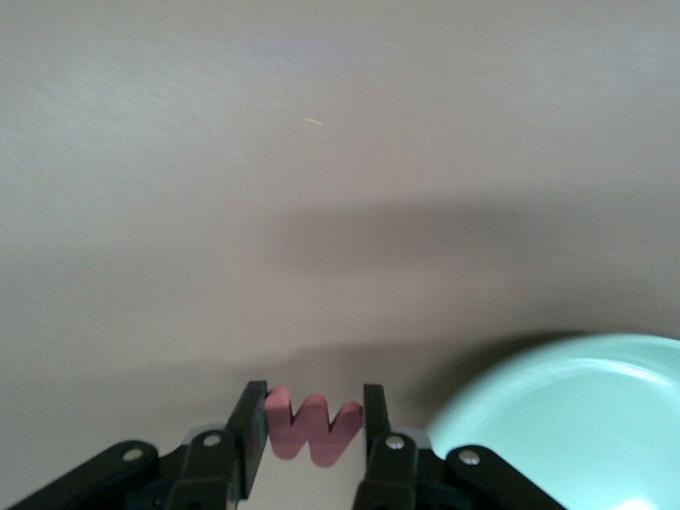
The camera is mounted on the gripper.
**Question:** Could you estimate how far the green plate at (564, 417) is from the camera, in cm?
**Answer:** around 21.3 cm

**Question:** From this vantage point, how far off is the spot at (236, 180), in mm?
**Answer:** around 195 mm

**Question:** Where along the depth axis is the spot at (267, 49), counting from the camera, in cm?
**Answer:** around 18.4 cm

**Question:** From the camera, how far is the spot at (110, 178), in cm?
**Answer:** around 19.3 cm

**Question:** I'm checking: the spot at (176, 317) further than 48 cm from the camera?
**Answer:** no

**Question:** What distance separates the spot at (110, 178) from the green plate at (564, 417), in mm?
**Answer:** around 247 mm

